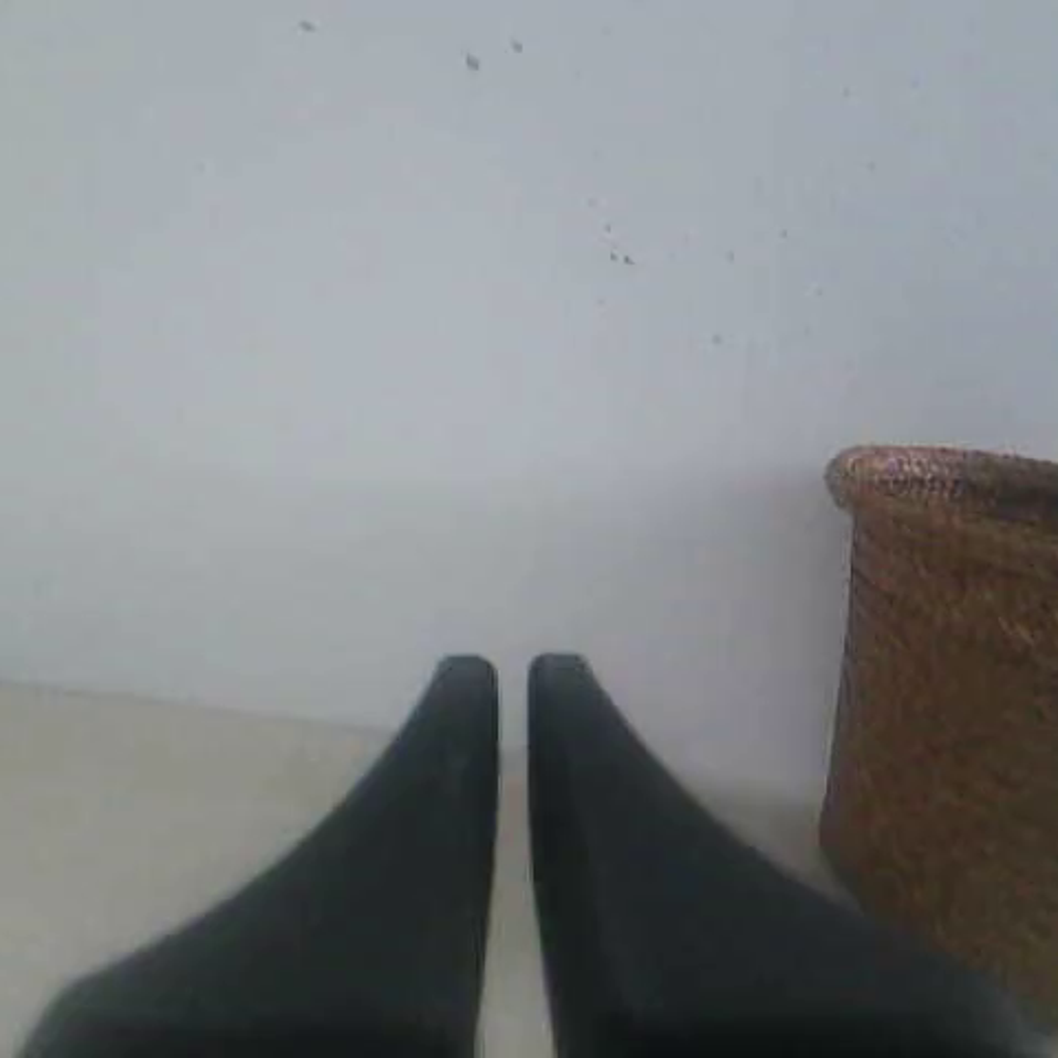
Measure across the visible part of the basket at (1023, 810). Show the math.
Actual size ≈ 29.3 cm
Edge pixels: (1023, 459), (1023, 999)
Size in the image = 999 − 459 = 540 px
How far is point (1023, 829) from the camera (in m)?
0.48
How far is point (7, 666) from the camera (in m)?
0.71
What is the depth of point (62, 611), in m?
0.70
